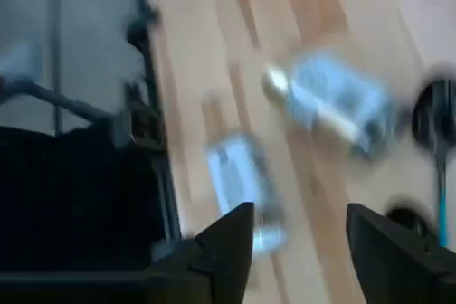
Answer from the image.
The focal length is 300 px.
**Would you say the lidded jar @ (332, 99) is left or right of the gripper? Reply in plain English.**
The lidded jar @ (332, 99) is positioned to the gripper's right.

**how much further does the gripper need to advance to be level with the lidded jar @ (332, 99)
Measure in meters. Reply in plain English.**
Depth-wise, along the approach, the lidded jar @ (332, 99) lies in front of the fingers by 0.123 meters.

